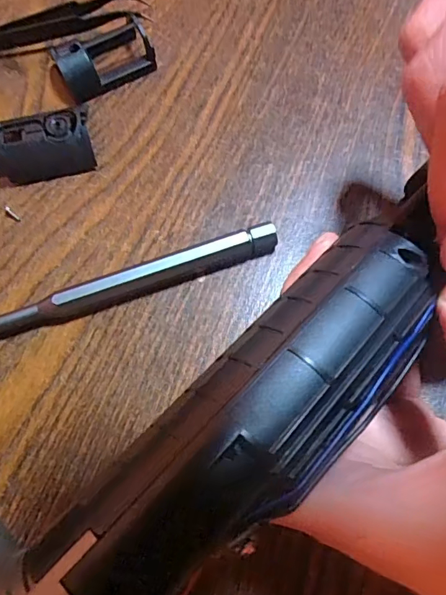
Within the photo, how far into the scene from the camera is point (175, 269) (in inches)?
7.48

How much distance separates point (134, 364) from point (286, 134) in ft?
0.406

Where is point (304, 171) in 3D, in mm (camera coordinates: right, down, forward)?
(36, -55, 214)

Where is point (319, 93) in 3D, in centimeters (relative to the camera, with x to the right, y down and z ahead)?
(4.5, -9.5, 22.8)

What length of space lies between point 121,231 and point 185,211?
1.12 inches

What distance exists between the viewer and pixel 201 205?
209mm

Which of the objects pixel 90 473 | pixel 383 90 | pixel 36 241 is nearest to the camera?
pixel 90 473

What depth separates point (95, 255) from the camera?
201mm

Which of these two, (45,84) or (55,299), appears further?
(45,84)

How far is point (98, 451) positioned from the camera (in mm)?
173

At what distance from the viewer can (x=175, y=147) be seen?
0.722 ft

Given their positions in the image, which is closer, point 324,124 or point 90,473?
point 90,473

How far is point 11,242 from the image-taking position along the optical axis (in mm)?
204

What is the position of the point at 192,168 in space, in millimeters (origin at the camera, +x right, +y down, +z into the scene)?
(-14, -57, 216)

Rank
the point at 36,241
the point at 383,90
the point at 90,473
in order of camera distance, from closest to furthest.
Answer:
the point at 90,473 → the point at 36,241 → the point at 383,90

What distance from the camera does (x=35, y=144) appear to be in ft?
0.686

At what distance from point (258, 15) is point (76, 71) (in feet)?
0.317

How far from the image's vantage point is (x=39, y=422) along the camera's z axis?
177 millimetres

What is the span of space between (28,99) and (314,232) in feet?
0.493

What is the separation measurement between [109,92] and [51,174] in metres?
0.051

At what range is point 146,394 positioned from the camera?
180 mm

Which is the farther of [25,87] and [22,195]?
[25,87]

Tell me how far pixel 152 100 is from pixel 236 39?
53 millimetres
